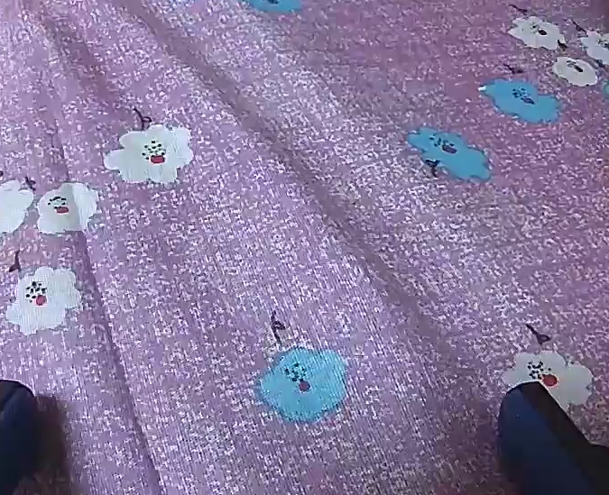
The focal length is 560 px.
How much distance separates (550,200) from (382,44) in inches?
3.19

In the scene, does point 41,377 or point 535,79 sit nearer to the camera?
point 41,377

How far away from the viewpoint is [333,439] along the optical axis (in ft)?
0.364

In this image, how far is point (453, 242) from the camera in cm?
14.0

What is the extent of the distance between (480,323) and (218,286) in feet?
0.207

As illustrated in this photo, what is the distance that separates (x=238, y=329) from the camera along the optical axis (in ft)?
0.407

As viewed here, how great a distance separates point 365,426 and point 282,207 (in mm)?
60

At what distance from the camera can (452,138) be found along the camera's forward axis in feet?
0.529

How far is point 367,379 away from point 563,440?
4.6 centimetres

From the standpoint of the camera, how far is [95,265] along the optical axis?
131mm

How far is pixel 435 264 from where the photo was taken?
0.136 m

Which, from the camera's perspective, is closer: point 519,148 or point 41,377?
point 41,377

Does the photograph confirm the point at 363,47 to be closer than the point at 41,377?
No

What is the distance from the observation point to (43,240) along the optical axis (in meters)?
0.134

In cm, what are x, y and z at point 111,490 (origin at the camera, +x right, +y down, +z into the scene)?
(-3.9, 5.1, 10.2)

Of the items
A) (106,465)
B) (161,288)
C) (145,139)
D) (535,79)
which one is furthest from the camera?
(535,79)

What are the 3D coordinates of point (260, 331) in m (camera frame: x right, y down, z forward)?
(-0.010, 0.019, 0.124)

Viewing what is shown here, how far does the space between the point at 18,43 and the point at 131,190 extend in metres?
0.091

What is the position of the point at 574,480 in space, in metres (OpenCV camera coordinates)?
(0.045, 0.039, 0.078)

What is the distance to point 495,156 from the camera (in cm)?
15.9

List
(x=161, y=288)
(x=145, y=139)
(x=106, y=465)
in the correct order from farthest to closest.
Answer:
1. (x=145, y=139)
2. (x=161, y=288)
3. (x=106, y=465)

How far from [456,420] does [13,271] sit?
11.4cm

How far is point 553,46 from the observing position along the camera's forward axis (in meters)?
0.196
